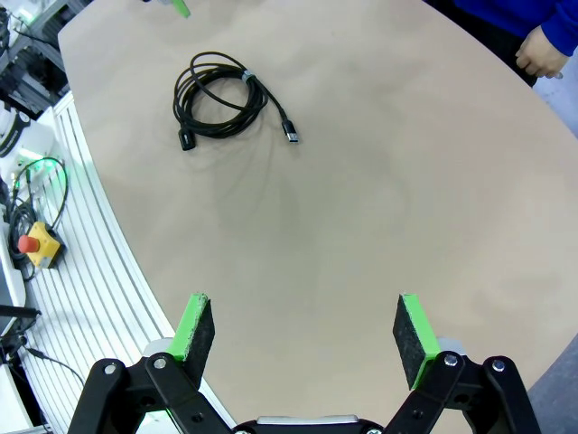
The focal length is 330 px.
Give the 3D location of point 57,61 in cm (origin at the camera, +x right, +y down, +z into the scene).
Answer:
(-128.0, -89.9, 132.9)

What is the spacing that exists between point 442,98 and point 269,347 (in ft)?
1.26

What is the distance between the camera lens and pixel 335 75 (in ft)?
1.38

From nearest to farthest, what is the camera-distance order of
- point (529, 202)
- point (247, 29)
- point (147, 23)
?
point (529, 202) < point (247, 29) < point (147, 23)

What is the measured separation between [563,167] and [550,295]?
0.573 feet

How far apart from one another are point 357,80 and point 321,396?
40.0 centimetres

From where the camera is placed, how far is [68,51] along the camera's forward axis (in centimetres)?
58.8

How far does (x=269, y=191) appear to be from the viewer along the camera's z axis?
396 millimetres

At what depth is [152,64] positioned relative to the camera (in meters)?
0.50

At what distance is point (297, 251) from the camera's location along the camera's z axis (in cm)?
37.3

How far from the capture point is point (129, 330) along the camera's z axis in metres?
0.54

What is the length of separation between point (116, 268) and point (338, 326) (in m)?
0.46

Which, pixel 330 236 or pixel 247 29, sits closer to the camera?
pixel 330 236

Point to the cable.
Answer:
(218,95)

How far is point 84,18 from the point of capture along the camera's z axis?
0.62 metres

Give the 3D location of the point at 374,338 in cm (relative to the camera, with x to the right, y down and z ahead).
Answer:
(9.4, 12.4, 33.4)

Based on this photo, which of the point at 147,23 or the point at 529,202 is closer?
the point at 529,202

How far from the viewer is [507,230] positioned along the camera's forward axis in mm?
329
